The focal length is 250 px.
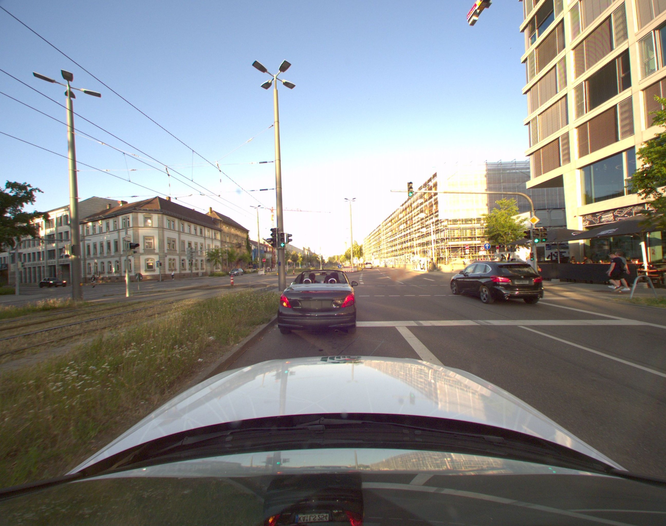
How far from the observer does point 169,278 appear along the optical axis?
151 feet

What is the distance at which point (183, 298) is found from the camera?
12479mm

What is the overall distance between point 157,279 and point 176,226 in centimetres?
1108

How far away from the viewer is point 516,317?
6853mm

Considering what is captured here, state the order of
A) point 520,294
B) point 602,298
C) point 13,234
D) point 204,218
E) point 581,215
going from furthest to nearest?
point 204,218
point 13,234
point 581,215
point 602,298
point 520,294

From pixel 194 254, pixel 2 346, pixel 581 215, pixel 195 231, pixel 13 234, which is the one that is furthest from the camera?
pixel 195 231

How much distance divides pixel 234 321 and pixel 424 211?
72180mm

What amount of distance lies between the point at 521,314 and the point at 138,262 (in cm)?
5301

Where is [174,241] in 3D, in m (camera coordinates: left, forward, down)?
(31.55, 48.11, -3.80)

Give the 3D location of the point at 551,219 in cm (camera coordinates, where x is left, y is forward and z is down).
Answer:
(-3385, 3956, -656)

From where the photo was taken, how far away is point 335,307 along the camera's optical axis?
195 inches

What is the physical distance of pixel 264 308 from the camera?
24.3 ft

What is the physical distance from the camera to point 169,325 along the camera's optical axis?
18.9 feet

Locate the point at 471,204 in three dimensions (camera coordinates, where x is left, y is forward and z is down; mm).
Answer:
(-28284, 52691, -11895)

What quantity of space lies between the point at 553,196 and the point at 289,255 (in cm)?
5842

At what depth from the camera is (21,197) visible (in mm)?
32809

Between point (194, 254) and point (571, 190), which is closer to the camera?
point (571, 190)

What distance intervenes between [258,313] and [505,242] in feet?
80.4

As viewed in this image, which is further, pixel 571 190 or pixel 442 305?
pixel 571 190

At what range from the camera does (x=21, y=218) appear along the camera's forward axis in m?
31.8

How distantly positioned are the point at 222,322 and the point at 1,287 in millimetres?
39383

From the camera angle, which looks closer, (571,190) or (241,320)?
(241,320)

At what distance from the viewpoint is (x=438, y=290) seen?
13.4 metres
